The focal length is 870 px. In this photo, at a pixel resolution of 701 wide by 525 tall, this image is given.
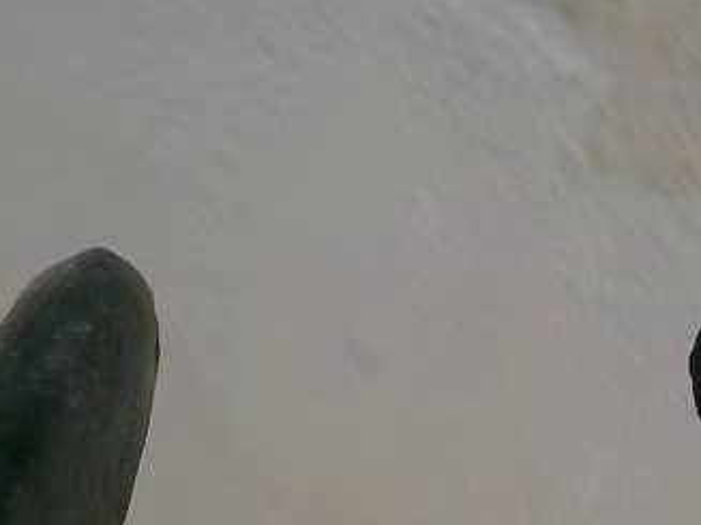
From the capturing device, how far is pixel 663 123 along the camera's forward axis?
0.646ft

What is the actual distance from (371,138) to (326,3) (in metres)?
0.037

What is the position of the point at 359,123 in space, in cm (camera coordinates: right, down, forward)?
(0.3, -3.8, 23.5)

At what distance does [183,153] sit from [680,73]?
148 millimetres

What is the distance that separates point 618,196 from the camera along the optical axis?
0.211 m

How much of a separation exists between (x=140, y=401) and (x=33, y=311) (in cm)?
1.8

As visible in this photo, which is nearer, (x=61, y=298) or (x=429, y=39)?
(x=61, y=298)

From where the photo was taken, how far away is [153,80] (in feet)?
0.855

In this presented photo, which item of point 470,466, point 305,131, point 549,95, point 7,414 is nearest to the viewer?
point 7,414

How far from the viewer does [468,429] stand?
27.2 cm

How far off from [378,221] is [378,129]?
2.8 centimetres

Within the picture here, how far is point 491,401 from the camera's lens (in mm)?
262

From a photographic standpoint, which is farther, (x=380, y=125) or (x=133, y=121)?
(x=133, y=121)

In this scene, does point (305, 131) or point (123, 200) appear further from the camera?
point (123, 200)

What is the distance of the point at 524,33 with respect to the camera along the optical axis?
20.2 centimetres

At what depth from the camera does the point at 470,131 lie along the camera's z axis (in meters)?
0.221

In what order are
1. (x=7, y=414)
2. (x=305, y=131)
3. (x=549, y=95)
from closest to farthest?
1. (x=7, y=414)
2. (x=549, y=95)
3. (x=305, y=131)

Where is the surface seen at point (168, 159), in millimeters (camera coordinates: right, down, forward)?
(-57, -32, 274)

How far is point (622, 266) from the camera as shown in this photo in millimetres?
219

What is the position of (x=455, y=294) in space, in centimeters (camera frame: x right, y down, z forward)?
(3.0, 0.9, 24.9)

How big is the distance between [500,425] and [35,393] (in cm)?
20.9

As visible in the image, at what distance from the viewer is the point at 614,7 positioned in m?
0.190

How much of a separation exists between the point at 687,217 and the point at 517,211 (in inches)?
1.68
